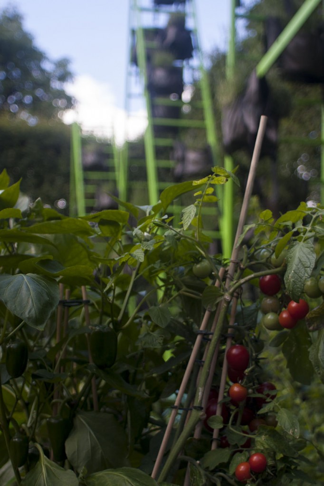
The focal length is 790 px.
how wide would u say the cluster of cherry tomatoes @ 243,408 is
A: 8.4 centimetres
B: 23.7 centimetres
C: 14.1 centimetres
A
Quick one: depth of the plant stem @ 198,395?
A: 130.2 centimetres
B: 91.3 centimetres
B
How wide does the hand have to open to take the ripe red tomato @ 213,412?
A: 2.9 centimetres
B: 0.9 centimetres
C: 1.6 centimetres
A
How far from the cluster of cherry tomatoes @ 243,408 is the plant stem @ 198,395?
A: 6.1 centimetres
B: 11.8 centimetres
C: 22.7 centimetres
A
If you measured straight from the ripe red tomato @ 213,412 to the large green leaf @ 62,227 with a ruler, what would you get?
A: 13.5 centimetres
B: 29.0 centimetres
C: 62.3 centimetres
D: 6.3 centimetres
B
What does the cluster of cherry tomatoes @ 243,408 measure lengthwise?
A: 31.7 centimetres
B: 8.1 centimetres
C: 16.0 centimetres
C
